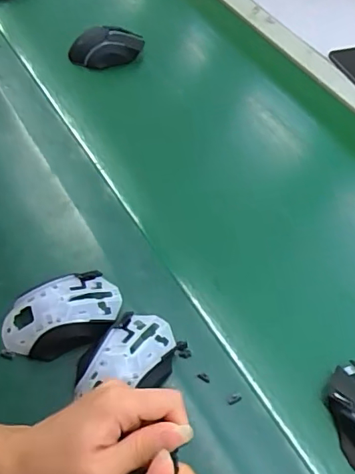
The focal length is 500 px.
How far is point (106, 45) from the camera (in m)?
0.74
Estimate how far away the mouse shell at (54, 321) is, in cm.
48.9
